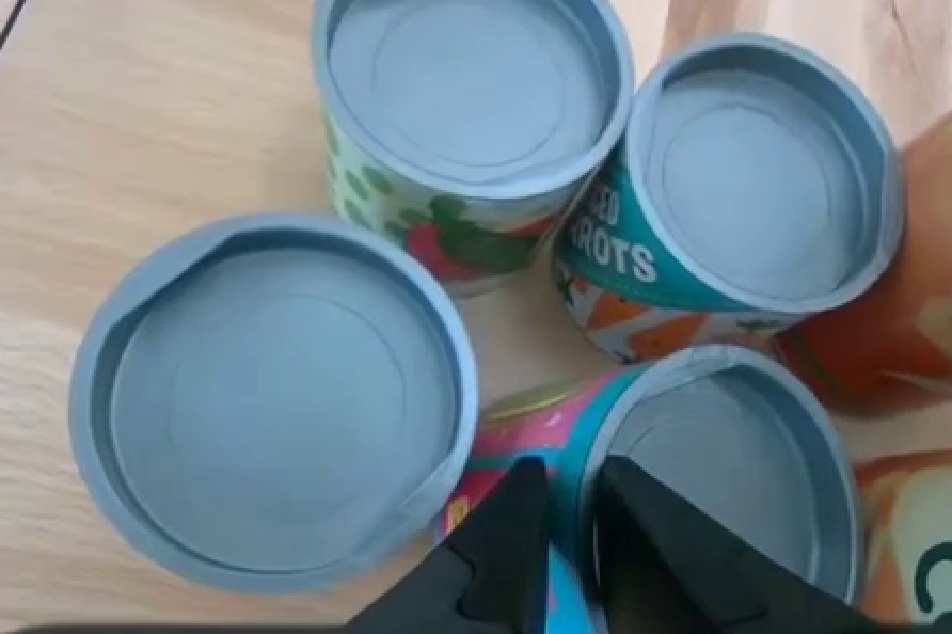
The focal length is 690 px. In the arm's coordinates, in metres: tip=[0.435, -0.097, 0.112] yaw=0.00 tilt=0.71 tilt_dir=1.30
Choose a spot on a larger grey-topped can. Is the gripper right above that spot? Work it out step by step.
Larger grey-topped can: at (272, 417)
Where the gripper would land: (500, 523)
Error right in the image ≈ -0.050 m
Error up in the image ≈ 0.012 m
Image right, in the arm's axes = (cos(yaw), sin(yaw)) = (cos(0.00), sin(0.00)) = (1.000, 0.000)
Image up, in the arm's axes = (-sin(yaw), cos(yaw)) = (0.000, 1.000)
Move = error right × image right + error up × image up = -0.050 × (1.000, 0.000) + 0.012 × (0.000, 1.000) = (-0.050, 0.012) m
Target = tip + move = (0.435, -0.097) + (-0.050, 0.012) = (0.385, -0.085) m
Distance to move = √((-0.050)² + 0.012²) = 0.051 m
Lined up (within 0.02 m)? 0.051 ≥ 0.02, so no
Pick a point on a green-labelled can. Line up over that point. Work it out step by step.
Green-labelled can: at (466, 86)
Where the gripper would land: (500, 523)
Error right in the image ≈ -0.020 m
Error up in the image ≈ 0.079 m
Image right, in the arm's axes = (cos(yaw), sin(yaw)) = (cos(0.00), sin(0.00)) = (1.000, 0.000)
Image up, in the arm's axes = (-sin(yaw), cos(yaw)) = (0.000, 1.000)
Move = error right × image right + error up × image up = -0.020 × (1.000, 0.000) + 0.079 × (0.000, 1.000) = (-0.020, 0.079) m
Target = tip + move = (0.435, -0.097) + (-0.020, 0.079) = (0.415, -0.018) m
Distance to move = √((-0.020)² + 0.079²) = 0.081 m
Lined up before the move (within 0.02 m)? 0.081 ≥ 0.02, so no
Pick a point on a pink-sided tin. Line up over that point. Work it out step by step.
Pink-sided tin: at (722, 485)
Where the gripper would land: (500, 523)
Error right in the image ≈ 0.028 m
Error up in the image ≈ 0.002 m
Image right, in the arm's axes = (cos(yaw), sin(yaw)) = (cos(0.00), sin(0.00)) = (1.000, 0.000)
Image up, in the arm's axes = (-sin(yaw), cos(yaw)) = (0.000, 1.000)
Move = error right × image right + error up × image up = 0.028 × (1.000, 0.000) + 0.002 × (0.000, 1.000) = (0.028, 0.002) m
Target = tip + move = (0.435, -0.097) + (0.028, 0.002) = (0.463, -0.095) m
Distance to move = √(0.028² + 0.002²) = 0.028 m
Lined up before the move (within 0.02 m)? 0.028 ≥ 0.02, so no
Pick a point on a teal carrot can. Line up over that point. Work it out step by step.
Teal carrot can: at (758, 180)
Where the gripper would land: (500, 523)
Error right in the image ≈ 0.044 m
Error up in the image ≈ 0.068 m
Image right, in the arm's axes = (cos(yaw), sin(yaw)) = (cos(0.00), sin(0.00)) = (1.000, 0.000)
Image up, in the arm's axes = (-sin(yaw), cos(yaw)) = (0.000, 1.000)
Move = error right × image right + error up × image up = 0.044 × (1.000, 0.000) + 0.068 × (0.000, 1.000) = (0.044, 0.068) m
Target = tip + move = (0.435, -0.097) + (0.044, 0.068) = (0.479, -0.029) m
Distance to move = √(0.044² + 0.068²) = 0.081 m
Lined up before the move (within 0.02 m)? 0.081 ≥ 0.02, so no
